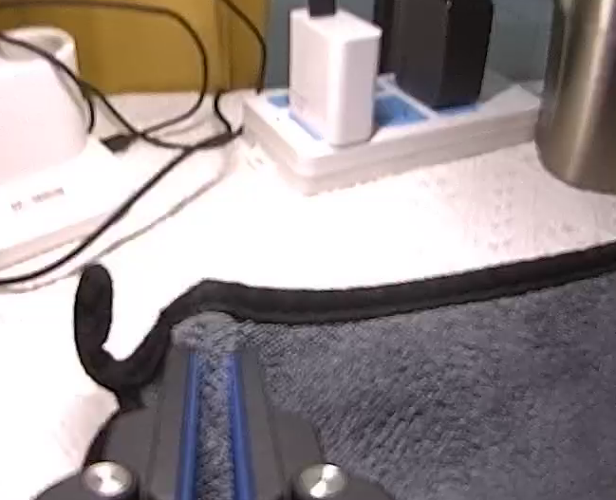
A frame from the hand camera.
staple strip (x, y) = No staple strip in view
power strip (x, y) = 401,127
